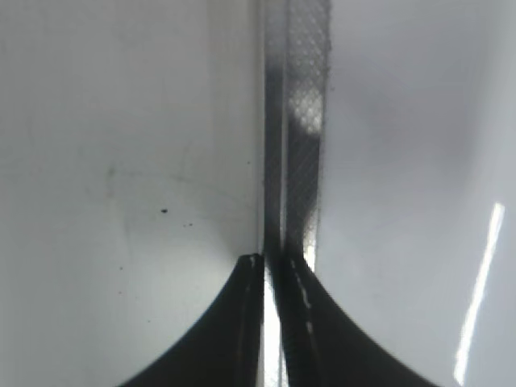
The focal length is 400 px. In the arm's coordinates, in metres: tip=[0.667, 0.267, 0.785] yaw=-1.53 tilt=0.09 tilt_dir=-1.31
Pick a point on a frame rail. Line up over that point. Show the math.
Frame rail: pixel (302, 120)
Going straight down, the gripper lands at: (262, 266)
Gap right in the image ~ 0.011 m
Gap up in the image ~ 0.049 m
Image right, in the arm's axes = (cos(yaw), sin(yaw)) = (cos(-1.53), sin(-1.53)) = (0.041, -0.999)
Image up, in the arm's axes = (-sin(yaw), cos(yaw)) = (0.999, 0.041)
Move = gap right * image right + gap up * image up = 0.011 * (0.041, -0.999) + 0.049 * (0.999, 0.041) = (0.049, -0.009) m
Target = tip + move = (0.667, 0.267) + (0.049, -0.009) = (0.716, 0.258) m
Distance to move = sqrt(0.049**2 + (-0.009)**2) = 0.050 m
Lined up before the move (within 0.02 m)? 0.050 >= 0.02, so no
